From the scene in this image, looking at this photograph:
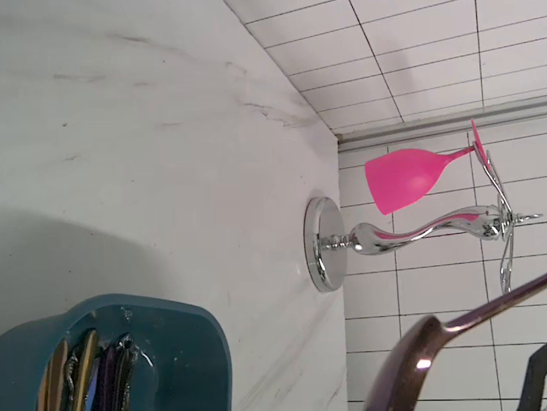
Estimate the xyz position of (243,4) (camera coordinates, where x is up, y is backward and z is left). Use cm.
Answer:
(23.3, -56.7, 3.3)

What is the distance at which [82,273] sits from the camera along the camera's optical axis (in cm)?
33.7

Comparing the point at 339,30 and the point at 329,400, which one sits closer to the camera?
the point at 339,30

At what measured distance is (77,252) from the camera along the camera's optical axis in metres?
0.334

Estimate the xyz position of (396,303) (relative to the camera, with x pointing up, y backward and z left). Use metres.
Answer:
(-0.170, -0.805, -0.232)

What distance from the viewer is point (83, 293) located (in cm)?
33.7

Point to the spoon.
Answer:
(514,294)

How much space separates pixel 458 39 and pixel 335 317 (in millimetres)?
486

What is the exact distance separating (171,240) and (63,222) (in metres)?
0.111

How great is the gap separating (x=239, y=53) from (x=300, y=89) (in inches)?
7.29

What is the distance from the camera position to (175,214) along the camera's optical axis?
0.434m

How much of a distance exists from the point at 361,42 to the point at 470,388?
556mm

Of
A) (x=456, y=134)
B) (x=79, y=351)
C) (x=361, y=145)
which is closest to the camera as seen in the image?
(x=79, y=351)

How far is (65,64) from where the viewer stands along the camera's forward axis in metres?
0.343

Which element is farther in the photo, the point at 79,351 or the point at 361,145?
the point at 361,145

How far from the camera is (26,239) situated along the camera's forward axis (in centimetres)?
30.2

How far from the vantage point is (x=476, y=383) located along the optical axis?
71.4 centimetres

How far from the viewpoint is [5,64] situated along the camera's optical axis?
303 millimetres
